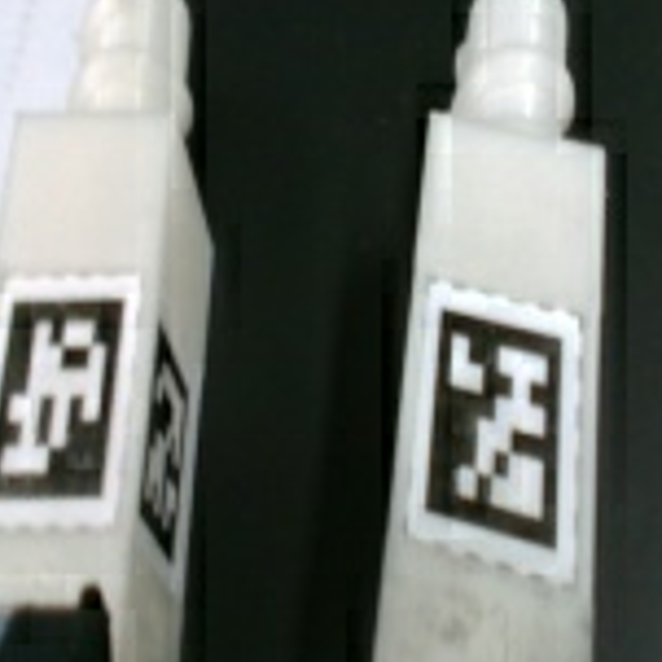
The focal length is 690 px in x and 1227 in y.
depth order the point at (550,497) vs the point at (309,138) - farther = the point at (309,138)
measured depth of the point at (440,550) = 10.3 centimetres
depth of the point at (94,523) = 10.9 centimetres
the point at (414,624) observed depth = 10.0 centimetres
